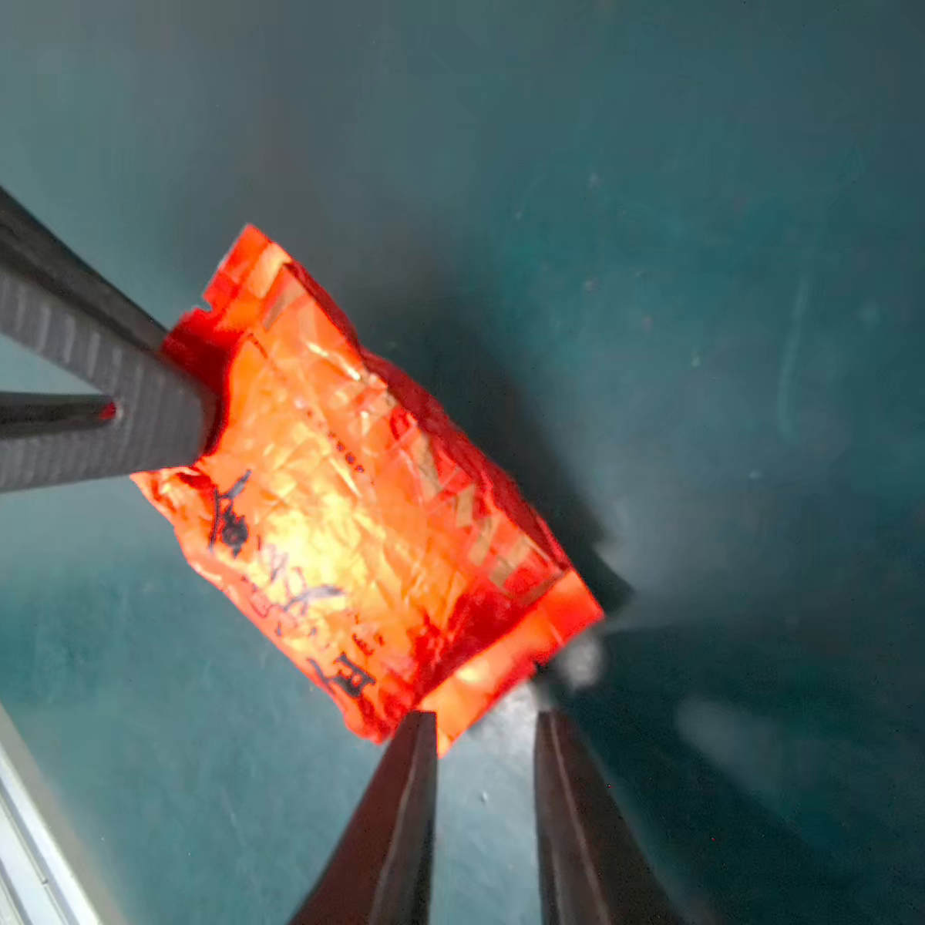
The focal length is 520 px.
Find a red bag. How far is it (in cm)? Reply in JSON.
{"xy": [345, 515], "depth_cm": 9.4}
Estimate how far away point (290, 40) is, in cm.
17.1
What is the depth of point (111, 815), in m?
0.197
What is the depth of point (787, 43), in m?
0.097
